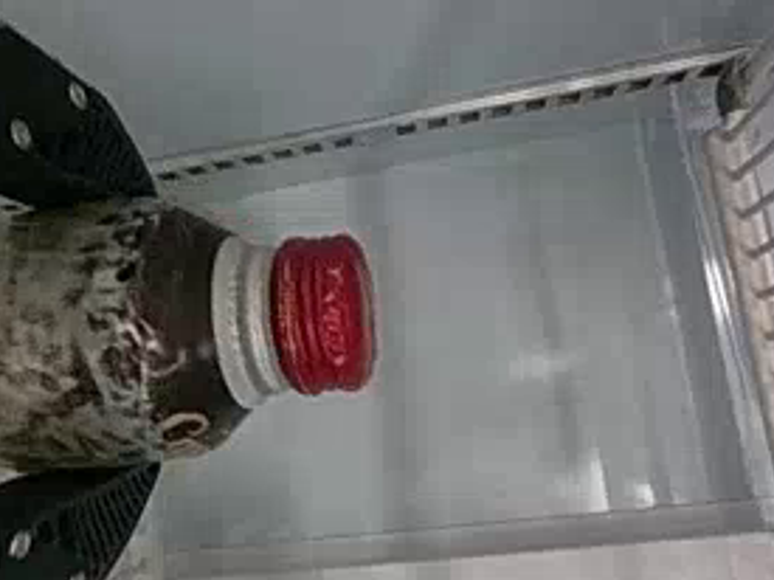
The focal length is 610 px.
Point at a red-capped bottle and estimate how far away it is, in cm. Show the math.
Position in the image: (80, 336)
Endpoints: (100, 206), (120, 462)
Size in pixels = sqrt((120 - 100)^2 + (462 - 206)^2) = 257 px
Actual size: about 6.3 cm
Distance from the camera = focal length * actual size / size in pixels = 610 * 6.3 / 257 = 15.0 cm
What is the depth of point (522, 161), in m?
0.288
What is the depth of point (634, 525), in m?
0.267
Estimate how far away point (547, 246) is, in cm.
28.4
